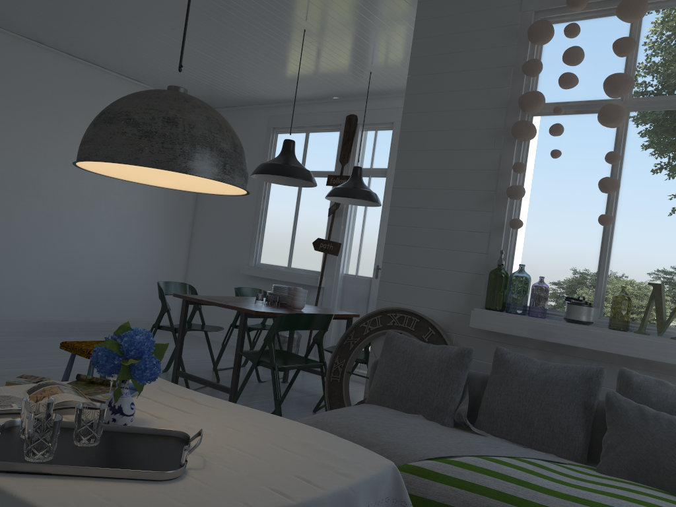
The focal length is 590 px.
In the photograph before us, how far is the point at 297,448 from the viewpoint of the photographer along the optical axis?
6.78ft

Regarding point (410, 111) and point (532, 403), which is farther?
point (410, 111)

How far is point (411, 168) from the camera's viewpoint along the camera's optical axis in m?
4.52

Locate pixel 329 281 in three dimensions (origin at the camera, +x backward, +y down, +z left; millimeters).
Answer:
(-7836, 233, 119)

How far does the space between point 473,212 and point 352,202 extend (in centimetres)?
289

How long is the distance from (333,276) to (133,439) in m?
5.94

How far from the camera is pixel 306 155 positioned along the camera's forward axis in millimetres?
8368

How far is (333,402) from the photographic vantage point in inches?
179

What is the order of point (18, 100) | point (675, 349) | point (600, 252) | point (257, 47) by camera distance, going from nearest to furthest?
point (675, 349) < point (600, 252) < point (257, 47) < point (18, 100)

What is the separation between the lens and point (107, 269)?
27.8 ft

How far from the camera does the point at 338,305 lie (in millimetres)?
7777

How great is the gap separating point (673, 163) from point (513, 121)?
1031mm

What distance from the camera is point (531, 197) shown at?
4015mm

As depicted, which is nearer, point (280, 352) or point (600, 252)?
point (600, 252)

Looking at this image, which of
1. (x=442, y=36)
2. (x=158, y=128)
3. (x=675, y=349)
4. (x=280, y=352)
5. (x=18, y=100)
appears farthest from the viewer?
(x=18, y=100)

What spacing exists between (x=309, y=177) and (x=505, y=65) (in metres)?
2.09

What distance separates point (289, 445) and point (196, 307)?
441 centimetres

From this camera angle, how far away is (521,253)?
158 inches

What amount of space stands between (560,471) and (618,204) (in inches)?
69.4

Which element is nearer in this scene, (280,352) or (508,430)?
(508,430)

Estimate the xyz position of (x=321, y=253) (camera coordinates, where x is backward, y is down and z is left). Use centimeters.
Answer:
(-806, -15, 23)

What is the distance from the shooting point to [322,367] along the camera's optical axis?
4.91 m

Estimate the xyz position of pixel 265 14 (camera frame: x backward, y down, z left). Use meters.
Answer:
(-5.61, -2.39, 0.70)
